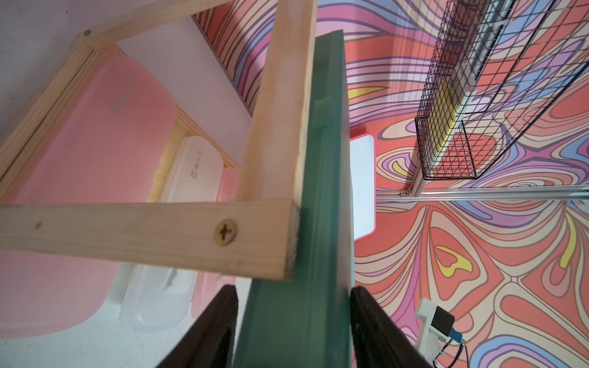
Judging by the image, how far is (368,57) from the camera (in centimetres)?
40.9

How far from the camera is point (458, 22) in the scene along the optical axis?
345mm

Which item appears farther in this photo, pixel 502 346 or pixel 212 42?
pixel 502 346

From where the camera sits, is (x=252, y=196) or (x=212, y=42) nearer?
(x=252, y=196)

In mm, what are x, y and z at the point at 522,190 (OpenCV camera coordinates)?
(777, 32, 702)

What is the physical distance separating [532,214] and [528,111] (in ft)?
1.315

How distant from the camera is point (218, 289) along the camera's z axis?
0.311 m

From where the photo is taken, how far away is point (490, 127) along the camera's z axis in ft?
1.721

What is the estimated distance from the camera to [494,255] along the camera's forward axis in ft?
2.127

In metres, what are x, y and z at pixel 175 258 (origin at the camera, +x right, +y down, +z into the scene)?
(-0.035, 0.021, 0.060)

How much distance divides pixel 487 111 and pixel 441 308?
1.449ft

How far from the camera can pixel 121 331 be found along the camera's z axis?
219 mm

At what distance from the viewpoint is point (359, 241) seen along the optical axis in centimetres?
77.8

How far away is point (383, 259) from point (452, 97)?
58.7cm

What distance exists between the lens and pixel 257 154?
6.7 centimetres

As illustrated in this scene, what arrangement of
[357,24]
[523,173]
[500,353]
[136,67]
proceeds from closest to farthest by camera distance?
[136,67] → [357,24] → [500,353] → [523,173]

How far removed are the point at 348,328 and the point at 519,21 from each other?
52.6 cm
